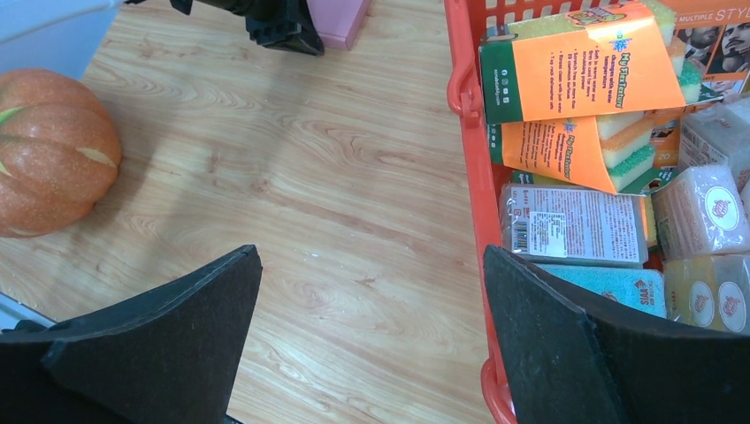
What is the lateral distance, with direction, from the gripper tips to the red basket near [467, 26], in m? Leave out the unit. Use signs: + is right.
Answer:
+0.065
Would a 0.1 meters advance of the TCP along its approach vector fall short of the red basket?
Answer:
yes
